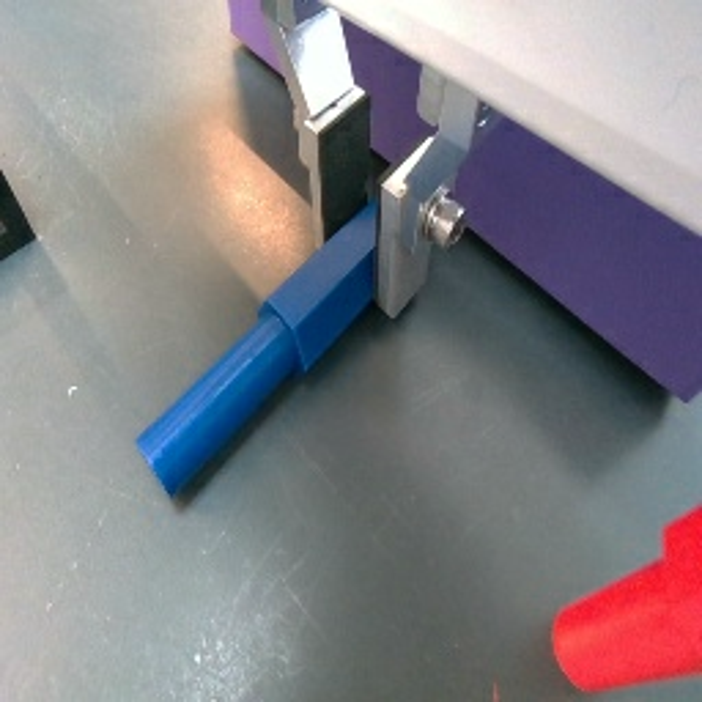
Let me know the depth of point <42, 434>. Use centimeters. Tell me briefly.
The photo places point <42, 434> at a depth of 12.2 centimetres.
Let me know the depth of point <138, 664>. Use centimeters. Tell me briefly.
The photo places point <138, 664> at a depth of 10.0 centimetres.
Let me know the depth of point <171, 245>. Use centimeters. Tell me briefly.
The photo places point <171, 245> at a depth of 15.7 centimetres.
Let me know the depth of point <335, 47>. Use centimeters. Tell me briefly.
The photo places point <335, 47> at a depth of 12.9 centimetres.
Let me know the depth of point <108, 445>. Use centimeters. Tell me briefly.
The photo places point <108, 445> at a depth of 12.2 centimetres.
